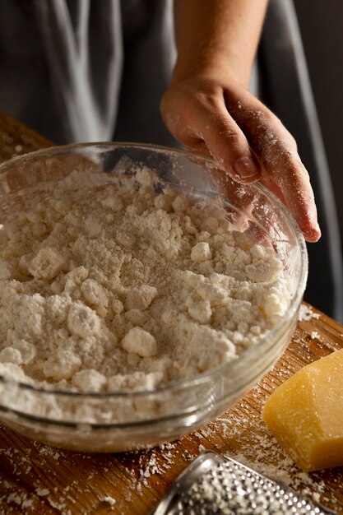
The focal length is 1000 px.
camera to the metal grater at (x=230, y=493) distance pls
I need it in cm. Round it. 79 centimeters
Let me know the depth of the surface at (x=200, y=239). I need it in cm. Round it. 91 centimeters
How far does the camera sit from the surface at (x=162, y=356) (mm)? 805 millimeters
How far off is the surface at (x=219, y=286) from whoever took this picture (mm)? 839 millimeters
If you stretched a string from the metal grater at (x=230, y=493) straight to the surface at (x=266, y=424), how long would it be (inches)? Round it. 4 inches
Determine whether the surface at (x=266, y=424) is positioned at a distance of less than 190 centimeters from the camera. yes
